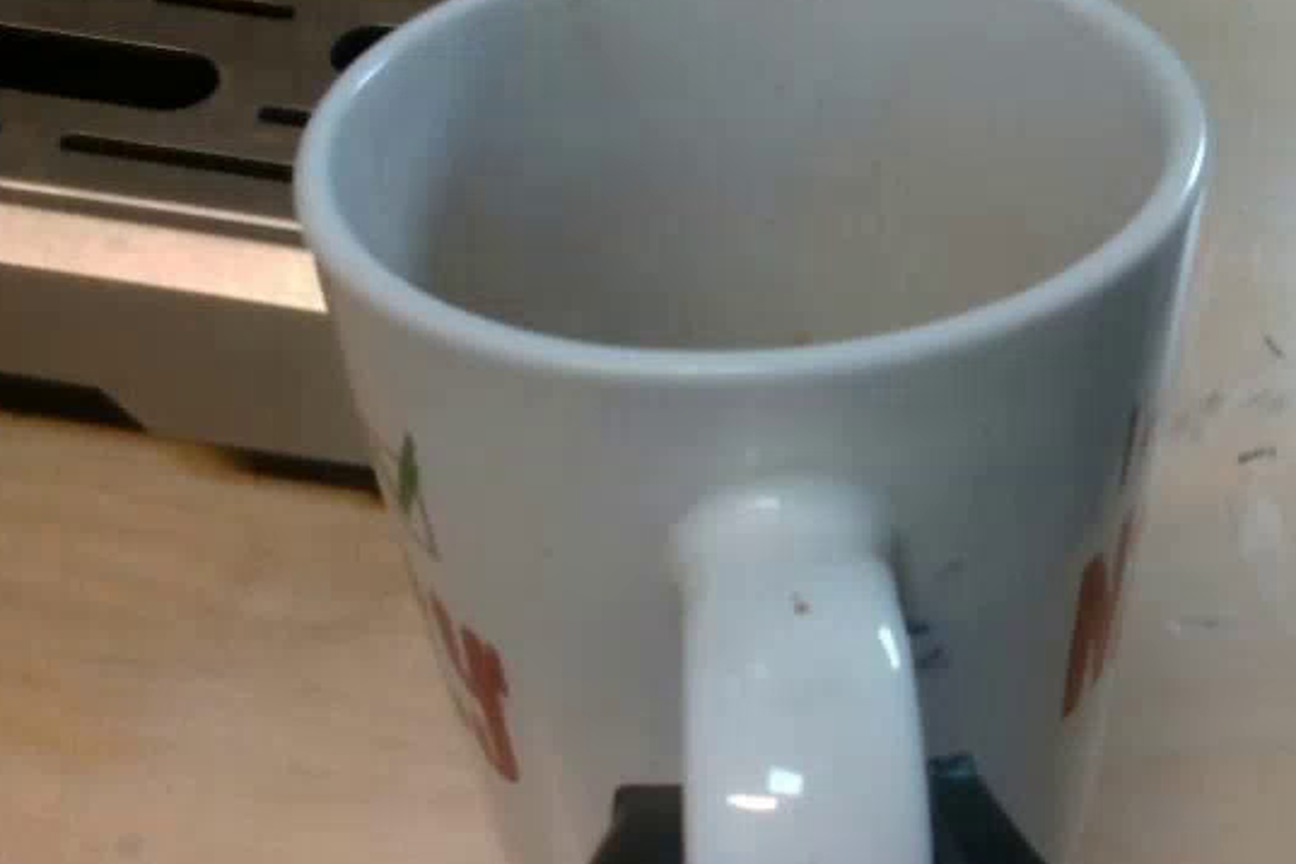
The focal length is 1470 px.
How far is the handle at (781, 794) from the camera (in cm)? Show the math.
True size: about 1.6 cm
Opposite edges: (686, 798), (925, 790)
Size in pixels = sqrt((925 - 686)^2 + (798 - 790)^2) = 239 px
Distance from the camera = focal length * true size / size in pixels = 1470 * 1.6 / 239 = 9.8 cm
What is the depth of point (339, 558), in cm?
30.2
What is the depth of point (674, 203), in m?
0.178
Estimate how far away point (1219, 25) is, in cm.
45.2
